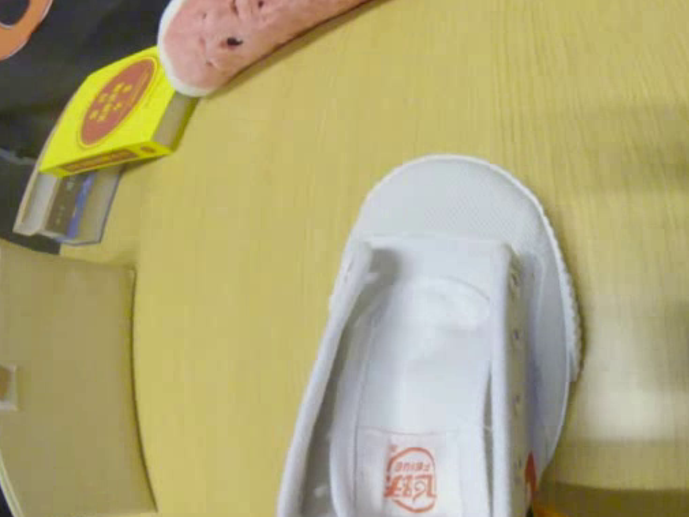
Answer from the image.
(1) whats closer to the camera point (523, 236) or point (570, 353)
Solution: Point (570, 353).
(2) whats closer to the camera point (188, 370) or point (609, 18)
Solution: Point (609, 18).
(3) whats closer to the camera point (662, 186) or point (203, 304)
Solution: Point (662, 186).
(4) distance from camera to point (240, 246)?
Solution: 30.0 cm.
